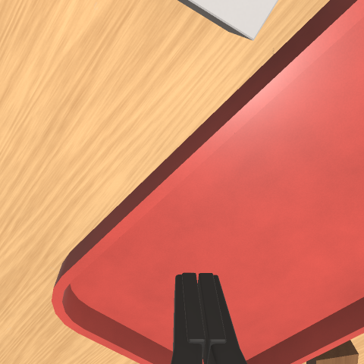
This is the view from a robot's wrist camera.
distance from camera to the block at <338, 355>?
~23.9 centimetres.
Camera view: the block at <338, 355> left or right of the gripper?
Right.
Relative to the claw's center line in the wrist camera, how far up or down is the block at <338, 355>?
13.7 centimetres down.
